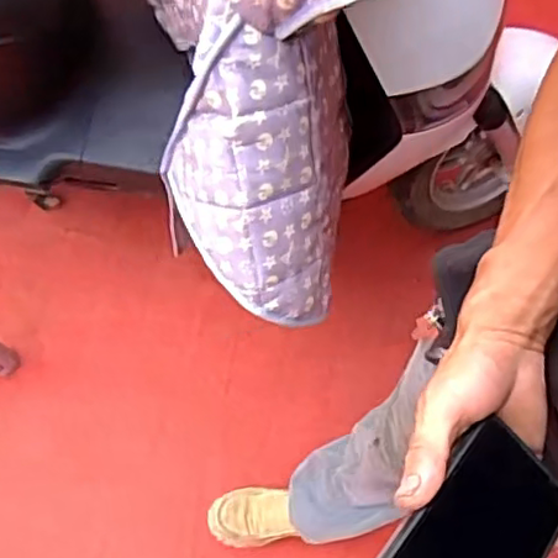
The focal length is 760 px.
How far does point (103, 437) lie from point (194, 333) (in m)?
0.274

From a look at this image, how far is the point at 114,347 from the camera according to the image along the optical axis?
1.568m

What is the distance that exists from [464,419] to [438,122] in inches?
29.07

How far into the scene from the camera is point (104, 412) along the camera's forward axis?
1532 mm

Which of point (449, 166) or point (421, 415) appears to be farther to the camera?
point (449, 166)

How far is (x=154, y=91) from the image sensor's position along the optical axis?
1.324 meters

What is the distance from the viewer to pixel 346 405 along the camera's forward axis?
4.964 feet

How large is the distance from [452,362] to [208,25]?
426 millimetres

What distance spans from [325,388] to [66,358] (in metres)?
0.535

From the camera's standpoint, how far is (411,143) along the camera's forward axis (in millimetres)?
1104

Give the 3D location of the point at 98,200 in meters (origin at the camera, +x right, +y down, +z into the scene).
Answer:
(-0.397, -0.171, 1.719)

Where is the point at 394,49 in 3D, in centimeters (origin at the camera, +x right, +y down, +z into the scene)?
(14.7, -28.9, 96.7)

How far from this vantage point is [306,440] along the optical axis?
1512 millimetres

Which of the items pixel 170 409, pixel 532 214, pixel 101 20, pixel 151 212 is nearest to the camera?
pixel 532 214

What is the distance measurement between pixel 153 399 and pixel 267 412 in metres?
0.231

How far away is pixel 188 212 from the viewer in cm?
83.3

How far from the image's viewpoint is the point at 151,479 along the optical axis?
1.507 m

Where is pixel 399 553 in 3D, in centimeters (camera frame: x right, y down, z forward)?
(6.2, 14.3, 38.1)

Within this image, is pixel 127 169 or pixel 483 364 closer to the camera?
pixel 483 364

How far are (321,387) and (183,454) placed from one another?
310 millimetres

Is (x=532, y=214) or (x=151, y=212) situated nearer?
(x=532, y=214)

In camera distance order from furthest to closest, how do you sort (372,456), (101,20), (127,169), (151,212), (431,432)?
(151,212)
(127,169)
(101,20)
(372,456)
(431,432)

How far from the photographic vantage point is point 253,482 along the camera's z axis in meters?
1.497
